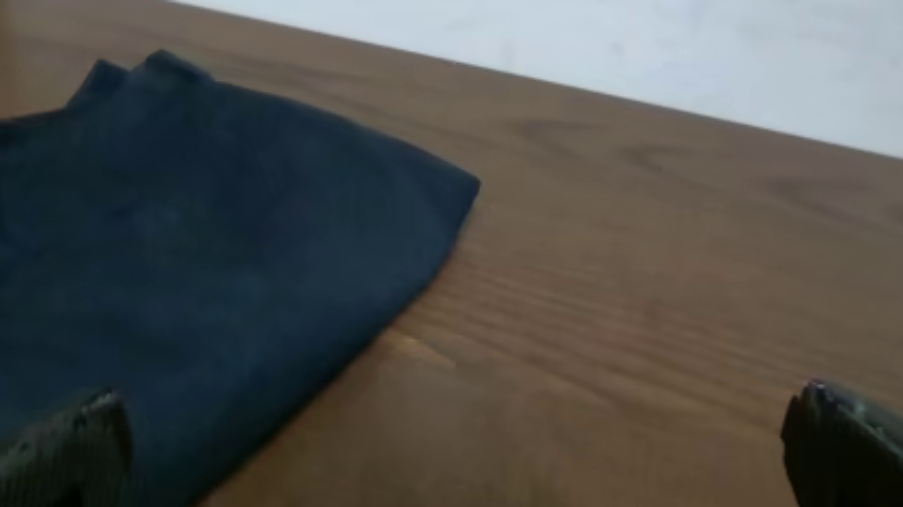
State whether the navy cloth near (162, 243) appears left or right of the gripper. left
Looking down the gripper's axis, how far ahead of the tips is the navy cloth near (162, 243)? 19.4 centimeters
